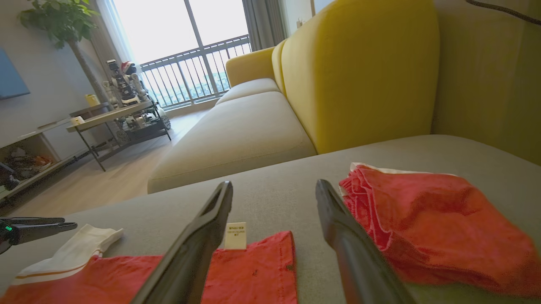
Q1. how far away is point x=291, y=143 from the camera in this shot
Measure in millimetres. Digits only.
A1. 659

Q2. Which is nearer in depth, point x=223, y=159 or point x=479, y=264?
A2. point x=479, y=264

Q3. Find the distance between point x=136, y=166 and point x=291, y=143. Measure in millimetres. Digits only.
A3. 1762

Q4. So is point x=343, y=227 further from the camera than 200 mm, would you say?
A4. No.

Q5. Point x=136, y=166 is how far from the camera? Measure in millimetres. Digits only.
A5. 1870

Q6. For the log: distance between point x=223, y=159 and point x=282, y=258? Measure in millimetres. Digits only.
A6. 474

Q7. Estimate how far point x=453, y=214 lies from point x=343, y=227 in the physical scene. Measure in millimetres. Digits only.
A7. 208

